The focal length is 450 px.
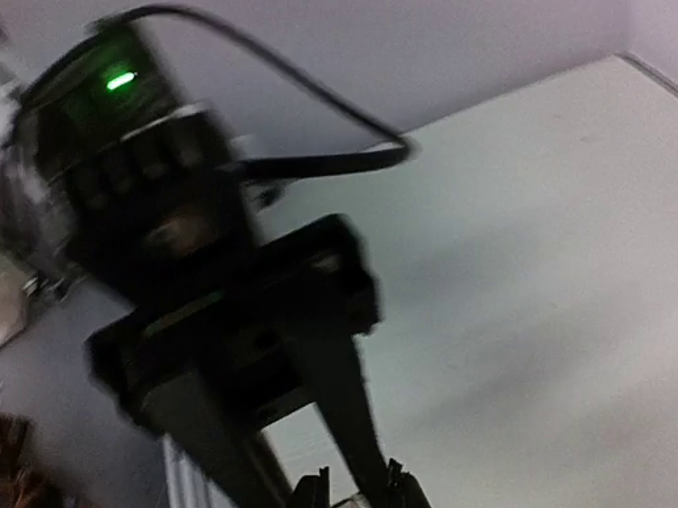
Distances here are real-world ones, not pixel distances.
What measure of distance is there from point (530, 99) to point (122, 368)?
2.205 ft

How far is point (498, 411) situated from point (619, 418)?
0.11 metres

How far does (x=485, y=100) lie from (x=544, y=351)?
1.332 feet

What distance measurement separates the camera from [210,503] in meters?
0.39

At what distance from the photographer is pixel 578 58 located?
596mm

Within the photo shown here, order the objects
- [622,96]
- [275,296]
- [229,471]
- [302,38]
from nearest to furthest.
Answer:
1. [229,471]
2. [275,296]
3. [302,38]
4. [622,96]

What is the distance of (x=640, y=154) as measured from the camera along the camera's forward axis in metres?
0.49

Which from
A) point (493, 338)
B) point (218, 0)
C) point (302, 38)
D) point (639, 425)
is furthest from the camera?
point (302, 38)

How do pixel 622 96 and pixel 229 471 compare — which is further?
pixel 622 96

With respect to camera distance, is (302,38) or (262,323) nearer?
(262,323)

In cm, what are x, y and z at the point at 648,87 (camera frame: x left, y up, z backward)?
(-48.1, 26.6, -56.2)

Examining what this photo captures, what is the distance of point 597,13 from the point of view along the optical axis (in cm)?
54.1

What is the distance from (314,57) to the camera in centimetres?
54.4

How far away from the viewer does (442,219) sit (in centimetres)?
53.1

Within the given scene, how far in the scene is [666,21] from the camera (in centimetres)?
53.1

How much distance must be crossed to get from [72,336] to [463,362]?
57.5cm

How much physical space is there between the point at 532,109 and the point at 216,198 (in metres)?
0.64

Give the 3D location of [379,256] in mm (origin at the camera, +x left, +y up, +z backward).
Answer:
(-47, -3, -529)

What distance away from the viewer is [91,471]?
456 mm

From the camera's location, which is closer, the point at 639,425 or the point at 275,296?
the point at 275,296

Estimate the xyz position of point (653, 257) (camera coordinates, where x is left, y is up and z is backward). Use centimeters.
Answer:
(-33.4, -0.3, -40.2)

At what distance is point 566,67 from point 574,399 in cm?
51.7

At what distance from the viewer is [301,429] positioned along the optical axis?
1.388 ft
